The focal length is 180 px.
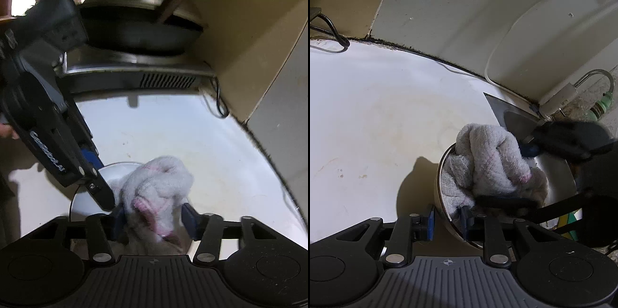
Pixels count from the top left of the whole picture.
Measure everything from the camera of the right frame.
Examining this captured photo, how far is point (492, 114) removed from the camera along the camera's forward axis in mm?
411

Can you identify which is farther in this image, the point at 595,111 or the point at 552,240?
the point at 595,111

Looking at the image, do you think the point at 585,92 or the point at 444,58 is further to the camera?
the point at 585,92

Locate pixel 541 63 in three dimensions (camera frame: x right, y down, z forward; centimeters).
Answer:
(25.7, -29.6, 49.0)

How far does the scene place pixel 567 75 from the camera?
1.824 feet

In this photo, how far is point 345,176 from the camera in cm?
15.3

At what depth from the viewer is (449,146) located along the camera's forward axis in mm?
268

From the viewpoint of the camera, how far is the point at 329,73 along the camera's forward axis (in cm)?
19.5

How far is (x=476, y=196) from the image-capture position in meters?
0.149

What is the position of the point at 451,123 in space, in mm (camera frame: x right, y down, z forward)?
(-20, -52, 301)

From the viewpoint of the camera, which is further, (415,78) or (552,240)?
(415,78)

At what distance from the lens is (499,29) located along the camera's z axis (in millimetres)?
355

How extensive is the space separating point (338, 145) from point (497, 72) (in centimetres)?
47.5

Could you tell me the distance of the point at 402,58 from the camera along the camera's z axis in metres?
0.321

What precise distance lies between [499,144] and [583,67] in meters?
0.662

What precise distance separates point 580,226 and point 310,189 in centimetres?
24.5

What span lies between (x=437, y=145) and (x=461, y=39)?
289 mm
